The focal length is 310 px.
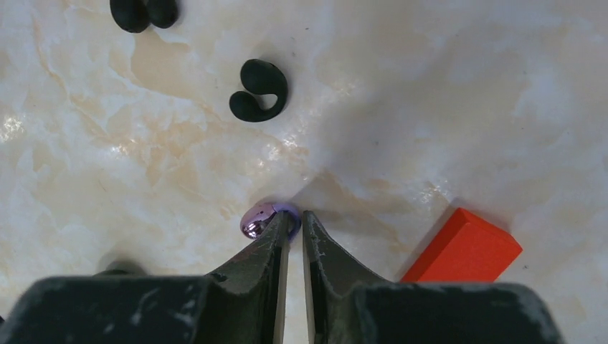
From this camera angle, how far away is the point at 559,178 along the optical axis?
122 mm

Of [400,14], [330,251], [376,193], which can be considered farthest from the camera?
[376,193]

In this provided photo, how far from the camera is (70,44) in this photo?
0.496ft

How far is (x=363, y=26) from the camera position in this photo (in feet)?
0.396

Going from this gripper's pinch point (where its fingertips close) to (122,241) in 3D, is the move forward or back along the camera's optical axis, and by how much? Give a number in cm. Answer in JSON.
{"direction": "forward", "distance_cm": 3.4}

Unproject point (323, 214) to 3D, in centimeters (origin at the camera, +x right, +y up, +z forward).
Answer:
(0.9, -1.9, 14.9)

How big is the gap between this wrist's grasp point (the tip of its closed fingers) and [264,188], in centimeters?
2.0

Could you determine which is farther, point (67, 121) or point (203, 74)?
point (67, 121)

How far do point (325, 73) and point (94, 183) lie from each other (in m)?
0.144

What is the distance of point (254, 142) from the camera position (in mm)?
146

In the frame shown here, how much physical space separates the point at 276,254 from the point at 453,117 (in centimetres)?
8.8

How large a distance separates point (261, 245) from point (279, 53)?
3.17 inches

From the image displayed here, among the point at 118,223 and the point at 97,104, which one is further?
the point at 118,223

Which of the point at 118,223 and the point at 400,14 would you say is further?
the point at 118,223

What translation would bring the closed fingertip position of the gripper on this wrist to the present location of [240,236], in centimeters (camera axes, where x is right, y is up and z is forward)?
(-3.0, -1.2, 1.4)

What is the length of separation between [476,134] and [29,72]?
22.0 cm

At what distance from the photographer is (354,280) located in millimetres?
73

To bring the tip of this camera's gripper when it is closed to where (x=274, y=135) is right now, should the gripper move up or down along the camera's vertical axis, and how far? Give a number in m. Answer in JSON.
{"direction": "up", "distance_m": 0.038}

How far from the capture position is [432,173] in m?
0.132

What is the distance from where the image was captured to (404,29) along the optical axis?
0.387 feet

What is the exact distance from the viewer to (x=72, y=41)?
0.151 metres

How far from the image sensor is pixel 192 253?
0.174 m

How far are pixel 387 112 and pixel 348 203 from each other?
0.147 ft

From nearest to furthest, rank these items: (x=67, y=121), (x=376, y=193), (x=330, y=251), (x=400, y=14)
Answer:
(x=330, y=251) → (x=400, y=14) → (x=376, y=193) → (x=67, y=121)

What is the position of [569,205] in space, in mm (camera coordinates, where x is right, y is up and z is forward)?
(107, -13, 124)

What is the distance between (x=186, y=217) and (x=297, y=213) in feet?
0.207

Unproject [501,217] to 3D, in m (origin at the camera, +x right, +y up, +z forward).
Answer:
(0.084, -0.019, 0.131)
